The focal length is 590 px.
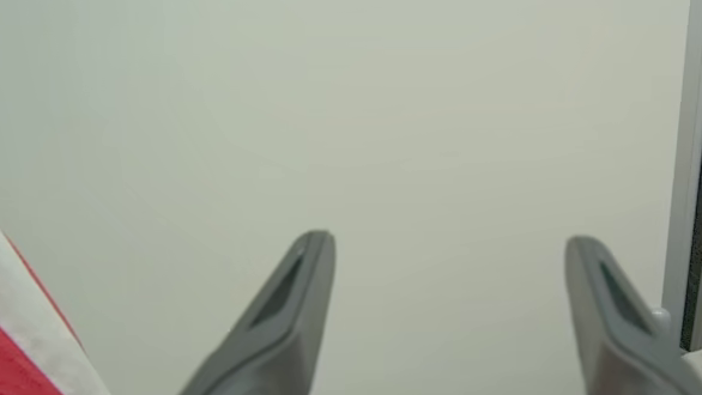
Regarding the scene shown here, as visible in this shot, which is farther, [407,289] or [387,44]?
[407,289]

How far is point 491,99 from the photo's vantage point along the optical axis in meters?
0.68

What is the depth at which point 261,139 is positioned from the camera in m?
0.77

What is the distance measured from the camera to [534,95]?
0.67 m

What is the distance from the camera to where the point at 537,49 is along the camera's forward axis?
65.4 centimetres

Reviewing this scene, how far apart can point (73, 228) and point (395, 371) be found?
1.592 ft

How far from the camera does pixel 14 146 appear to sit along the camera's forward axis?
85.4cm

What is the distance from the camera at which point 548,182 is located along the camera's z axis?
69.6 cm

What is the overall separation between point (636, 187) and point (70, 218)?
0.75 meters

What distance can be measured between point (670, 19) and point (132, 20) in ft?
2.06

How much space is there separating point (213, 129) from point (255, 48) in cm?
11.8

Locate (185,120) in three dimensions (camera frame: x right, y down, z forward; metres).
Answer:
(-0.204, -0.096, 0.784)

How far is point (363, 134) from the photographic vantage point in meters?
0.73

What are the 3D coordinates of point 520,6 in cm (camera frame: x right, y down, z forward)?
(18.8, -21.5, 64.6)

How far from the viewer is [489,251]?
74.1 cm

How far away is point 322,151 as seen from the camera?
2.474 ft

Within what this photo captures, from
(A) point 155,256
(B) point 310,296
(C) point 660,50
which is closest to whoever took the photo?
(B) point 310,296

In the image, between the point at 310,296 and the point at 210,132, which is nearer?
the point at 310,296

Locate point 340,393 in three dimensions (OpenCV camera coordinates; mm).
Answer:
(-16, 286, 859)

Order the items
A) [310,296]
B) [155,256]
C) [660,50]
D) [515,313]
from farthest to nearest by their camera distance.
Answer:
[155,256] > [515,313] > [660,50] > [310,296]

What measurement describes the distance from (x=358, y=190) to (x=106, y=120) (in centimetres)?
33.3

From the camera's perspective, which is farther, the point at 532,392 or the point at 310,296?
the point at 532,392

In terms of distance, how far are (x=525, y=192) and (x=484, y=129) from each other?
0.306 feet
